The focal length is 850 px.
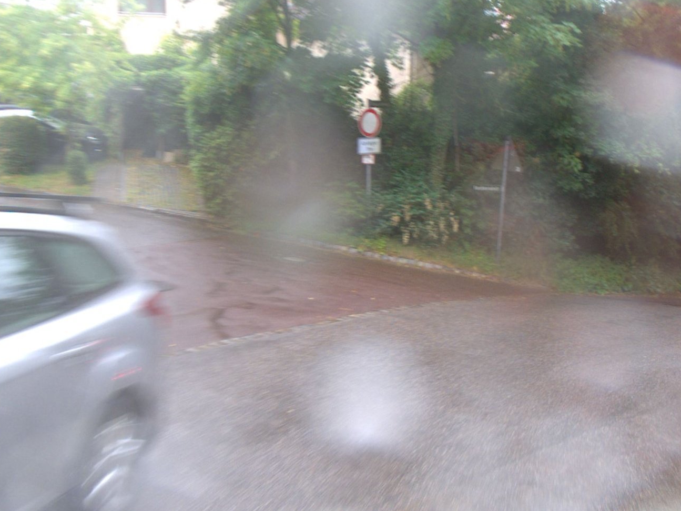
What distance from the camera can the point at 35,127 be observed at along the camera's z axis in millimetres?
23117

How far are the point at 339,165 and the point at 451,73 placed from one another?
3362 millimetres

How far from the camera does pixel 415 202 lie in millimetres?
17903

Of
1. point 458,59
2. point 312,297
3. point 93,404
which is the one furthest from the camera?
point 458,59

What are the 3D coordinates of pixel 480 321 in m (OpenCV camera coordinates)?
(2.02, 0.91, 12.24)

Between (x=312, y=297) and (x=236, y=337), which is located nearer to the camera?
(x=236, y=337)

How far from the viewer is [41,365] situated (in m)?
3.34

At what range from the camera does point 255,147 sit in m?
19.0

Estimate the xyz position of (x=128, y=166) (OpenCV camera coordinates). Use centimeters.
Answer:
(-606, -243, 2449)

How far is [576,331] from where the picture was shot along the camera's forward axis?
12.4 metres

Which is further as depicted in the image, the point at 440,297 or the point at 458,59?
the point at 458,59

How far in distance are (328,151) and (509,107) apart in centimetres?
441

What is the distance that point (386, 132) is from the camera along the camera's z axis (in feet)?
61.0

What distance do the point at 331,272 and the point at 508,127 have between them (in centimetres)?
674

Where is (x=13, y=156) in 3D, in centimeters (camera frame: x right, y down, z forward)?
(-871, -254, 2293)

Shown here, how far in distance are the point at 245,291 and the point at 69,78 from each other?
1180 centimetres

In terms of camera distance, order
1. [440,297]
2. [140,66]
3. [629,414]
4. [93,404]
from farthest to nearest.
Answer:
[140,66]
[440,297]
[629,414]
[93,404]

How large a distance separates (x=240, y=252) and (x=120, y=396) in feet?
40.0

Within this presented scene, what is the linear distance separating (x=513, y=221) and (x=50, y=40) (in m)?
12.2

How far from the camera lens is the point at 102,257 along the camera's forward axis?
404 centimetres

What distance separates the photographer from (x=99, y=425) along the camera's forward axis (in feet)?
12.4

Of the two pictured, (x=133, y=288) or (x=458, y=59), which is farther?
(x=458, y=59)

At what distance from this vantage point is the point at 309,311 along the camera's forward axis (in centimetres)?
1150
